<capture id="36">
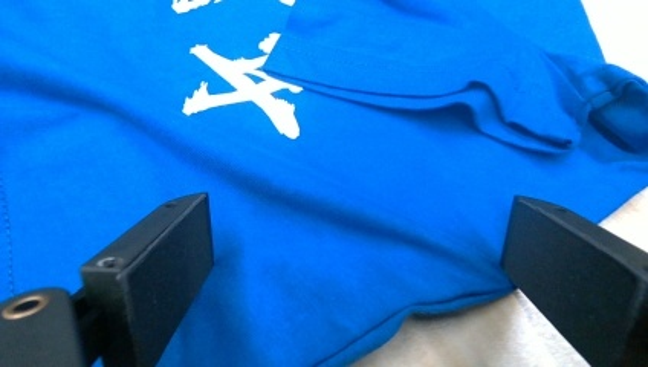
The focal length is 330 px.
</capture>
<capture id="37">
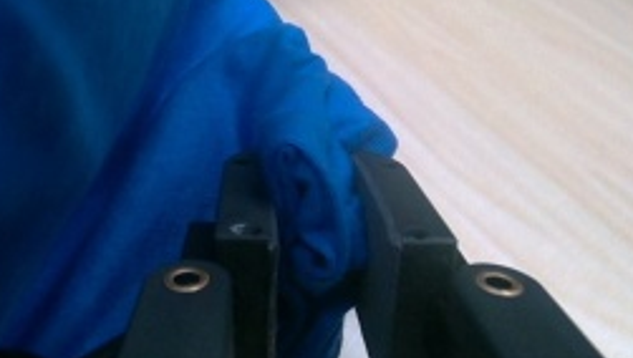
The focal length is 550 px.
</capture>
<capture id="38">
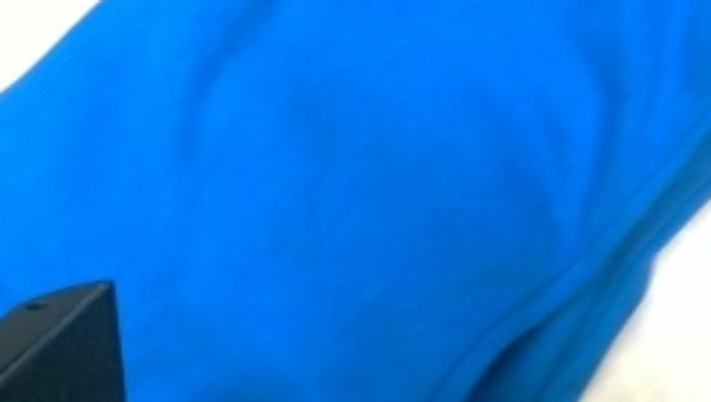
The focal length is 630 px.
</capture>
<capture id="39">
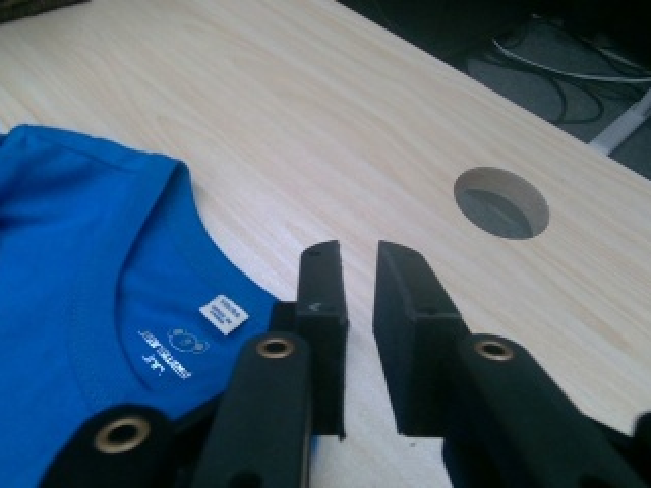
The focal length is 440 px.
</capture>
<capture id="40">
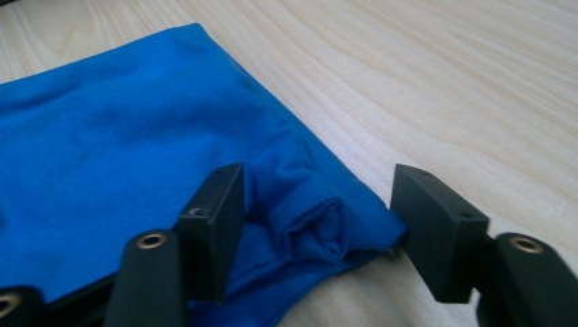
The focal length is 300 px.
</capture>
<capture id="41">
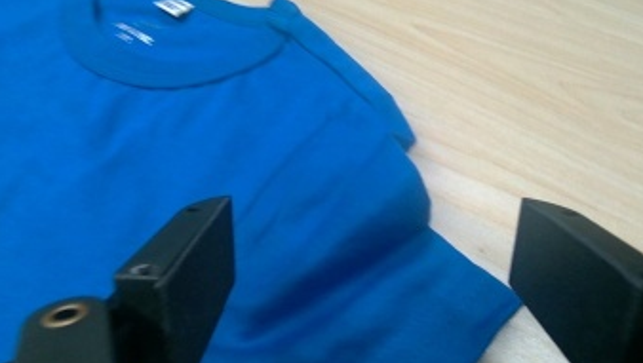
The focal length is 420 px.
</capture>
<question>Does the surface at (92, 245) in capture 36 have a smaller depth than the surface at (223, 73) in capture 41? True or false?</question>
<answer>True</answer>
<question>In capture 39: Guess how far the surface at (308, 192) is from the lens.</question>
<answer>21.7 centimetres</answer>
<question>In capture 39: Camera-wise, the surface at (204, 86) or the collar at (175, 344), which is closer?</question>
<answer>The collar at (175, 344)</answer>
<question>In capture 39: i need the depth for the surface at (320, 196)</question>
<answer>21.6 centimetres</answer>
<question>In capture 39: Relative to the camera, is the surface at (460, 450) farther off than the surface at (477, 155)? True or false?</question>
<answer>False</answer>
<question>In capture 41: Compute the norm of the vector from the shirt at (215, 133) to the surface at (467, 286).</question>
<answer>10.7 centimetres</answer>
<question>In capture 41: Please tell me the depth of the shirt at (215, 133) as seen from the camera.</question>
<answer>16.4 centimetres</answer>
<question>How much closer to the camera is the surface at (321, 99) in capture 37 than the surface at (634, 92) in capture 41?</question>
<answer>7.7 centimetres</answer>
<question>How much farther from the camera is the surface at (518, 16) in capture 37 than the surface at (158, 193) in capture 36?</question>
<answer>23.3 centimetres</answer>
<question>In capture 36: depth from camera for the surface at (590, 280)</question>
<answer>6.2 centimetres</answer>
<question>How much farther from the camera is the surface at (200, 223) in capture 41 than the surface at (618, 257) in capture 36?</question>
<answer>2.3 centimetres</answer>
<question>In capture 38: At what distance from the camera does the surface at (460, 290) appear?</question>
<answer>14.4 centimetres</answer>
